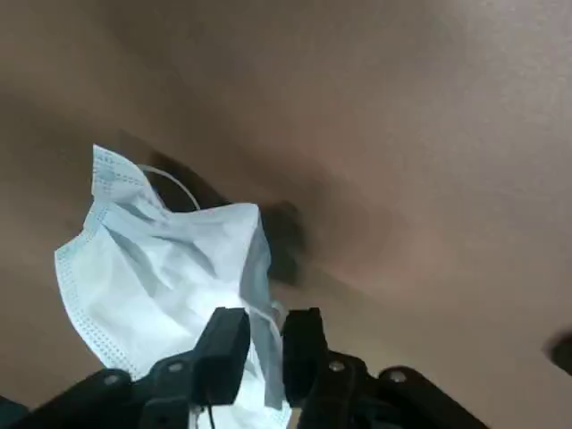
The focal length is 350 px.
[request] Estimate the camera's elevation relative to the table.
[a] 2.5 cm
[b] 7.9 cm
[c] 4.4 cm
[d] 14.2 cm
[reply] d
